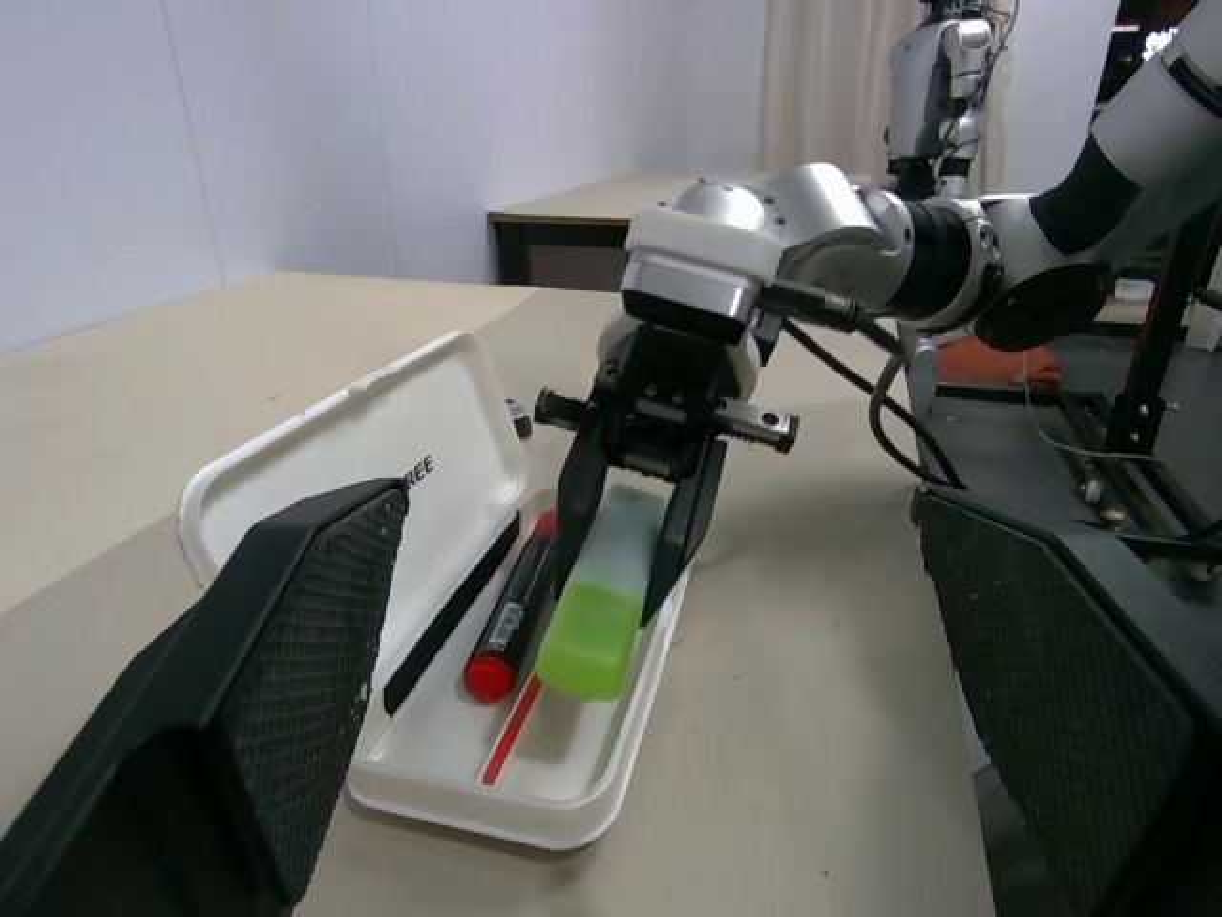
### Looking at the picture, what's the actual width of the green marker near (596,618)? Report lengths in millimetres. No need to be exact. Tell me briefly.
Probably around 27 mm.

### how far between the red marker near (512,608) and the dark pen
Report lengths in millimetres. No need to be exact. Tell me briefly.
Estimated: 26 mm.

